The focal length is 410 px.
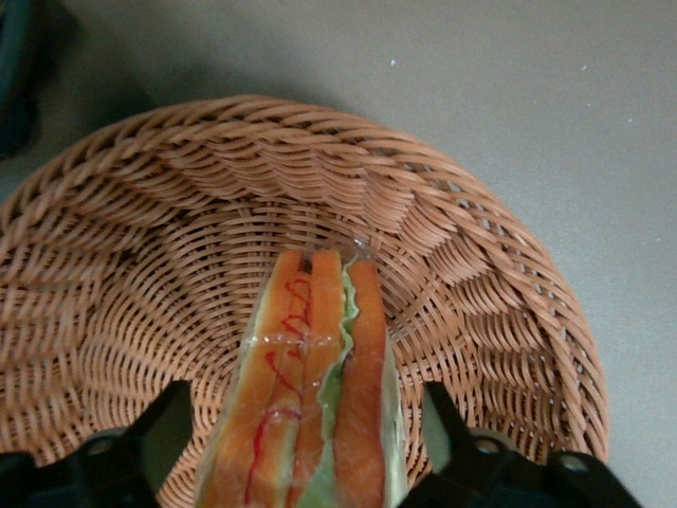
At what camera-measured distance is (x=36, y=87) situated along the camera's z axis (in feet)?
0.680

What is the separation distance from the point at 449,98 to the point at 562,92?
0.052 metres

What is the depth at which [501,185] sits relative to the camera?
7.85 inches

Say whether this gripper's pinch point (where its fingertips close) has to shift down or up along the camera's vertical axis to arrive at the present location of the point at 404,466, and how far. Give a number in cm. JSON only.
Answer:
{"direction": "down", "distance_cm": 1.9}

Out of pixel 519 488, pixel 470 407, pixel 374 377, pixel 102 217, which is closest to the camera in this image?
pixel 519 488

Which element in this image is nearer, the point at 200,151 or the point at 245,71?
the point at 200,151

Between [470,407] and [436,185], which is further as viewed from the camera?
[470,407]

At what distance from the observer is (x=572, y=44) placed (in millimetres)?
186

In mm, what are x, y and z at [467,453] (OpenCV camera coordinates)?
(32, 50, 104)

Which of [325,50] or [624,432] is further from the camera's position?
[624,432]

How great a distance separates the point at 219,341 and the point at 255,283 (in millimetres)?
36

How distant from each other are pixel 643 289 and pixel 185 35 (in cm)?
25.8

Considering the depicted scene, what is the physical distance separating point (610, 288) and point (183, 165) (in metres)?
0.210

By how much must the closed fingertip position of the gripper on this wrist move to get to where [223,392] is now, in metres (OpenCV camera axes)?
(-0.050, 0.017, 0.051)

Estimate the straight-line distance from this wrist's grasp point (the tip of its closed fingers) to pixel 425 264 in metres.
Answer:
0.080

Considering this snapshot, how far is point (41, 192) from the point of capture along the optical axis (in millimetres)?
163

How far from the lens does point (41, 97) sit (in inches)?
8.19

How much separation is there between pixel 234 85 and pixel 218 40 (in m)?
0.022

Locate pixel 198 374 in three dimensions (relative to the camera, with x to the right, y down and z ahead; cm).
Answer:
(-7.4, 6.0, 21.3)

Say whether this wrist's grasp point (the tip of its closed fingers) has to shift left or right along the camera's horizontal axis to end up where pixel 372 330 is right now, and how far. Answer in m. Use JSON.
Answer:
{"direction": "right", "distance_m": 0.023}

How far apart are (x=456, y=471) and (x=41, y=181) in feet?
0.587

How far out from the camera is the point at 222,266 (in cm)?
20.2

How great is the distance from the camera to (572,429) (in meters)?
0.158

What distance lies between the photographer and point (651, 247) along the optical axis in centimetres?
20.0

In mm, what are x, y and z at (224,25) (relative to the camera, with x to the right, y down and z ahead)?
(-56, -112, 195)

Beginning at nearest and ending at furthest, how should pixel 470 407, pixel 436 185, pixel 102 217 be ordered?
pixel 436 185 < pixel 102 217 < pixel 470 407

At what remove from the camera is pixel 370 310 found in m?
0.151
